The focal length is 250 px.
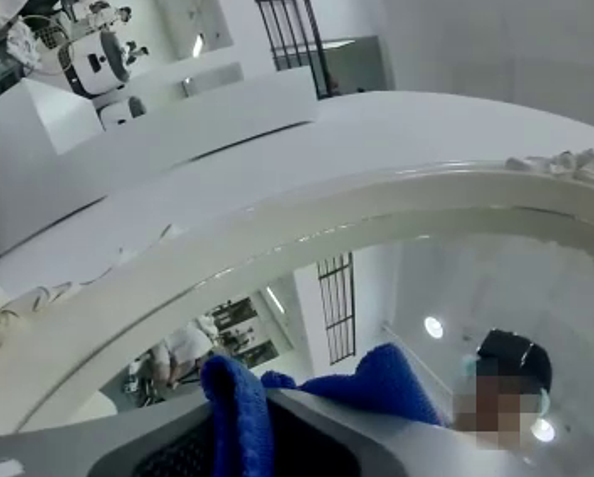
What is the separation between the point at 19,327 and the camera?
0.506 feet

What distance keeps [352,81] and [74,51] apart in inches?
153.25

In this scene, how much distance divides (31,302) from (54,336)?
0.130m

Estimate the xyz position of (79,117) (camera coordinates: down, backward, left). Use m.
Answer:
(-0.760, -1.116, 1.243)

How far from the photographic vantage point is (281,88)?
3.732 feet

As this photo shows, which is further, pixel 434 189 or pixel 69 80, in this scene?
pixel 69 80

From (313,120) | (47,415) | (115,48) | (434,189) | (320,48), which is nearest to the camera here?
(47,415)

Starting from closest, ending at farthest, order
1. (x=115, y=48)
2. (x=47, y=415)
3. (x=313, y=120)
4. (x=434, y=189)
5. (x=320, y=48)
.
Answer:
1. (x=47, y=415)
2. (x=434, y=189)
3. (x=313, y=120)
4. (x=115, y=48)
5. (x=320, y=48)

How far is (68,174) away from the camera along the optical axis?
0.814m

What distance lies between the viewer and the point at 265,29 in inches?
117.52

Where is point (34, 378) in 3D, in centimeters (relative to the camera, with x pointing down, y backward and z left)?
(10.2, -11.1, 19.0)

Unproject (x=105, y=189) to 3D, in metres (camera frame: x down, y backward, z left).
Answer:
(-0.232, -0.922, 0.827)

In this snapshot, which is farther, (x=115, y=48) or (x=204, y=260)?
(x=115, y=48)

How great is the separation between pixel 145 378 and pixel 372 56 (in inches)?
217.73

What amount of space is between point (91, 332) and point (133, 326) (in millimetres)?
35

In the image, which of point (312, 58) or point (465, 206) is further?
point (312, 58)

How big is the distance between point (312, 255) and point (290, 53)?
4.306m

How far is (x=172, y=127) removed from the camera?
3.242ft

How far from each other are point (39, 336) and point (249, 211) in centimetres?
21.2

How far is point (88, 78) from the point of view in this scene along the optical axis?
5.195ft

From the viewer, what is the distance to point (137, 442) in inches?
1.82

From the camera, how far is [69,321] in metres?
0.142

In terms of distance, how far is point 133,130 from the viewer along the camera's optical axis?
908 mm
